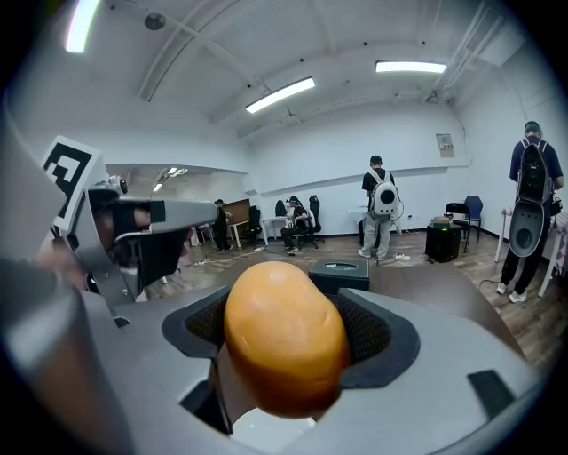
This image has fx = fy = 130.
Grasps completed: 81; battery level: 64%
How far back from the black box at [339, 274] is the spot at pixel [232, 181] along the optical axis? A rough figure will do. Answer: 430 centimetres
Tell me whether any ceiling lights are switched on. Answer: Yes, there are lit lights on the ceiling.
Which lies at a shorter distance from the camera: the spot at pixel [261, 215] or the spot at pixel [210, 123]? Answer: The spot at pixel [210, 123]
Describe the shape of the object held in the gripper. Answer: Rounded, slightly elongated
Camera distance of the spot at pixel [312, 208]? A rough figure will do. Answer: 324 centimetres
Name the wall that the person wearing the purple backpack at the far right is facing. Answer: The backpack is black and grey, not purple; they face the right wall.
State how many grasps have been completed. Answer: 81 grasps
